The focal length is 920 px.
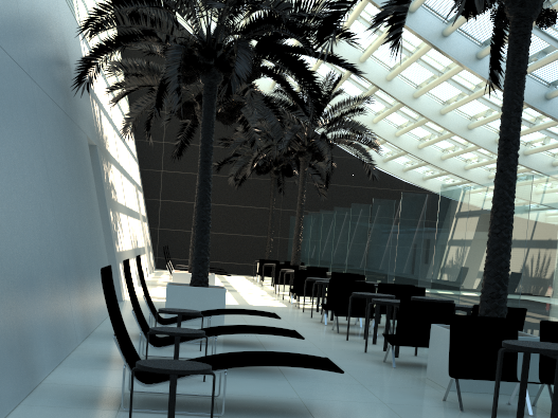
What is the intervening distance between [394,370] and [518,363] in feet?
5.90

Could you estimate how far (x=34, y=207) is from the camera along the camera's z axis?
992 centimetres

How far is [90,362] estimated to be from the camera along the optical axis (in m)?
10.0

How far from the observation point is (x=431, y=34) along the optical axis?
22.5m

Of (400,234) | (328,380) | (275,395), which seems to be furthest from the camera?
(400,234)

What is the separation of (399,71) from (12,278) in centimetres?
2035

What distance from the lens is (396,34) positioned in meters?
9.36

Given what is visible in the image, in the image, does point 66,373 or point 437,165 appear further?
point 437,165

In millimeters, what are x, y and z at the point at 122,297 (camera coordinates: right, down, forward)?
(-3336, 1885, 19550)

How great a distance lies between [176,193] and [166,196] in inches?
17.1

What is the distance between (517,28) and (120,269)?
11.8m

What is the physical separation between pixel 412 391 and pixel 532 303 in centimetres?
344

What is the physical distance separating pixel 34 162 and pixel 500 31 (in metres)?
6.06

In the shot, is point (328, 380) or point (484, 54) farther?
point (484, 54)

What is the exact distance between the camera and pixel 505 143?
1057 centimetres

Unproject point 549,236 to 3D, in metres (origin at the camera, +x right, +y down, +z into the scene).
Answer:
(3.50, 0.37, 12.16)

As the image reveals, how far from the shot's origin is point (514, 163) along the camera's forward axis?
416 inches

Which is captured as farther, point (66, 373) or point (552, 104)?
point (552, 104)

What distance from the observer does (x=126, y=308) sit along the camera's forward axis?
58.5 ft

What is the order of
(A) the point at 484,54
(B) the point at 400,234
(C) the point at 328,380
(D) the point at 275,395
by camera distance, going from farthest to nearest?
1. (A) the point at 484,54
2. (B) the point at 400,234
3. (C) the point at 328,380
4. (D) the point at 275,395

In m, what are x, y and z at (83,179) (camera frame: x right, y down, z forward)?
(-3.26, -0.47, 15.59)

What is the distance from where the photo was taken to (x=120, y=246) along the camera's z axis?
21.4 m

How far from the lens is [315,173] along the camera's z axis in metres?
37.5
